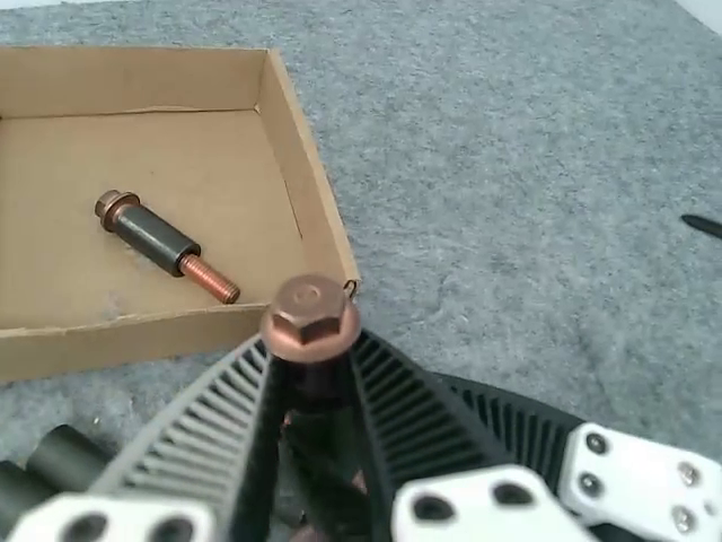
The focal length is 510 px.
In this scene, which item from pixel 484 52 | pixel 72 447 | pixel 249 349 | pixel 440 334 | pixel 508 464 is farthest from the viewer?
pixel 484 52

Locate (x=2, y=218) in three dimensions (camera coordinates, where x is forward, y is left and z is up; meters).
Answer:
(0.257, 0.181, 0.028)

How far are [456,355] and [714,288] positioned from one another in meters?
0.187

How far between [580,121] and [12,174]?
0.386 metres

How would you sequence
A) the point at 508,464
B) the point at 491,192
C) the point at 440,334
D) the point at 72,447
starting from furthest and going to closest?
the point at 491,192 → the point at 440,334 → the point at 72,447 → the point at 508,464

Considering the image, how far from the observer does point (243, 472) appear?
83 mm

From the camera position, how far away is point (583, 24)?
1.581 feet

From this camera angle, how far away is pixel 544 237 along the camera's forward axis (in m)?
0.324

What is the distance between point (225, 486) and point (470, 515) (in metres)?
0.037

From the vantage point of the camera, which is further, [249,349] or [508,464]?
[249,349]

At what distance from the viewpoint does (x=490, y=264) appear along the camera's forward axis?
30.3 centimetres

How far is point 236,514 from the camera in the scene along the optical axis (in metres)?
0.077

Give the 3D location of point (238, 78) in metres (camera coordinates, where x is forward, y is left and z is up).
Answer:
(0.318, 0.076, 0.122)

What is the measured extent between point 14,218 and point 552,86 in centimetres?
39.1

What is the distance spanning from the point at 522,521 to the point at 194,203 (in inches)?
10.04

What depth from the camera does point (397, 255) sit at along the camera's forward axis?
0.296 m

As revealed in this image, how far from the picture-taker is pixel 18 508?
171 millimetres

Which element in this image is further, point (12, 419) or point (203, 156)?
point (203, 156)

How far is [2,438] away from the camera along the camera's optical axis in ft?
0.635

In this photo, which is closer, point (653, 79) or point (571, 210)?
point (571, 210)

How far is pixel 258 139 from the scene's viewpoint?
322 mm

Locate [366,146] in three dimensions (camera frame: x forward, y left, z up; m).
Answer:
(0.347, -0.004, 0.088)

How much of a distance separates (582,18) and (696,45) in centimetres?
12.0
